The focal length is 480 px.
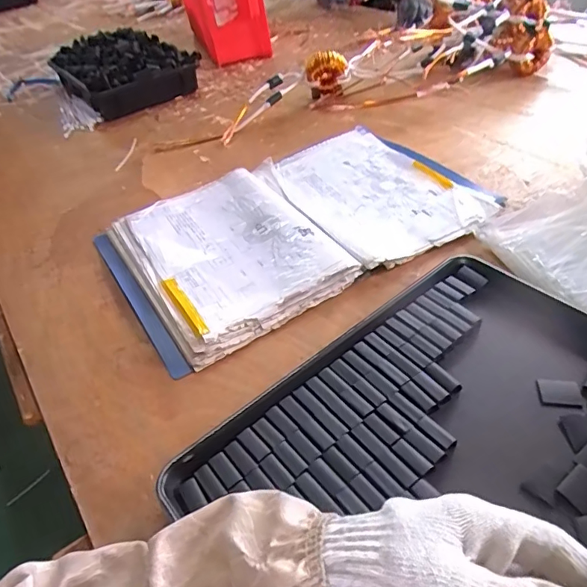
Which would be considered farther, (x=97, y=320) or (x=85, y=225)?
(x=85, y=225)

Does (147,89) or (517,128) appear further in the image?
(147,89)

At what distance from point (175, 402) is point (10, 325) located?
0.258m

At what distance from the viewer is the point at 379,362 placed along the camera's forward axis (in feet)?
1.477

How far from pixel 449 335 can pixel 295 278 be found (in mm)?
176

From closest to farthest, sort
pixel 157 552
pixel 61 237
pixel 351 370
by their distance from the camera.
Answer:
pixel 157 552 → pixel 351 370 → pixel 61 237

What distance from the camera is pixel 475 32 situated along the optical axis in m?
0.940

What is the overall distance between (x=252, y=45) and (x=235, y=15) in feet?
0.316

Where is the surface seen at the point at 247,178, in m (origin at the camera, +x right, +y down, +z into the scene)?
(-0.068, -0.171, 0.716)

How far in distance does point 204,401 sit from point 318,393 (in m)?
0.111

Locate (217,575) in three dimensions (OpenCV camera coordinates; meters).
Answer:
(-0.042, 0.155, 0.264)

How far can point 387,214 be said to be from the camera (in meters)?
0.641

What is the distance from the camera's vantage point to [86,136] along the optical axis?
98.1cm

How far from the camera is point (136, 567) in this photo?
29.3 cm

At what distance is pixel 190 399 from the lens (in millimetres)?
463

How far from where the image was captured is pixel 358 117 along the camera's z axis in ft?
2.958

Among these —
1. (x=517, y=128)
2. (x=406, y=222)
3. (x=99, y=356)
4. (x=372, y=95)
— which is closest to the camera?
(x=99, y=356)

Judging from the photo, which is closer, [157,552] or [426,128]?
[157,552]

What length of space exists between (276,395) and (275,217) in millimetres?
278

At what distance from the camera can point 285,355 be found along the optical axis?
0.489 meters

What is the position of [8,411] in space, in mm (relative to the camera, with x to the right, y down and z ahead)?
(-838, 348, 1415)

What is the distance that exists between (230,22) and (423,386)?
1014mm

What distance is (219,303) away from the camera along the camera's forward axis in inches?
20.84
